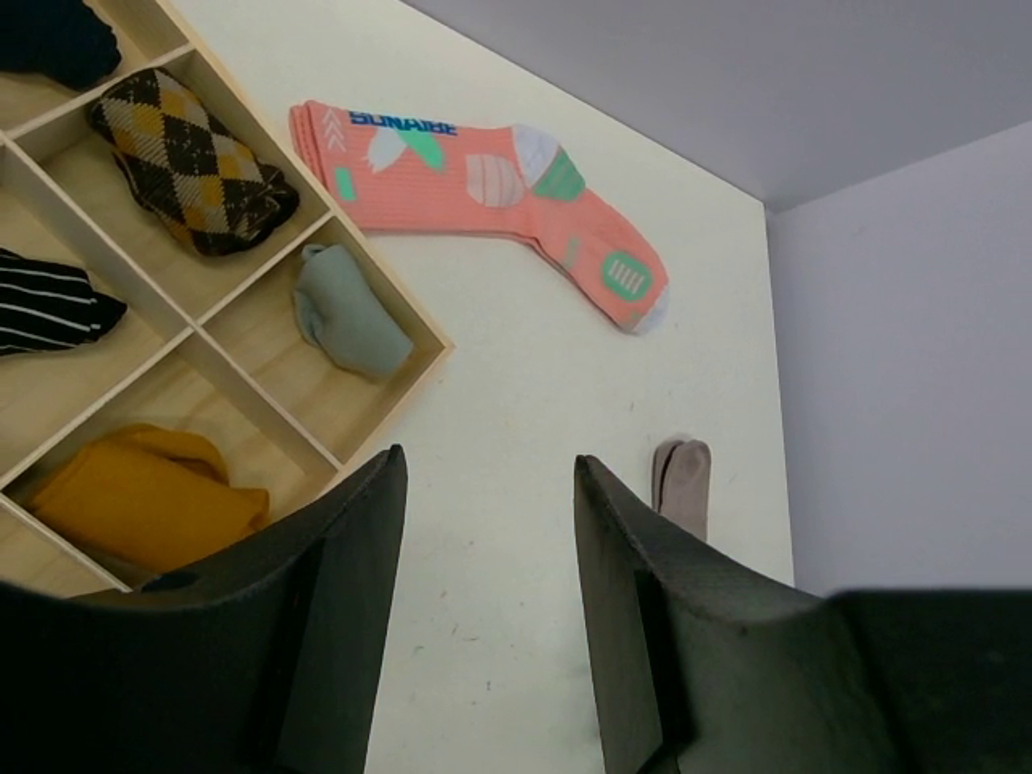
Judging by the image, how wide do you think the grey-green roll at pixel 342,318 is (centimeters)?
~5.2 cm
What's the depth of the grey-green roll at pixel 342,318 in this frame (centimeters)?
~37.9 cm
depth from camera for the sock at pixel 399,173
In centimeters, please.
~44.7 cm
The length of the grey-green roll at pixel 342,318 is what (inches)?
~3.3 in
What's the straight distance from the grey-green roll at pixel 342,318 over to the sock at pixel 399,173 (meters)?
~0.132 m
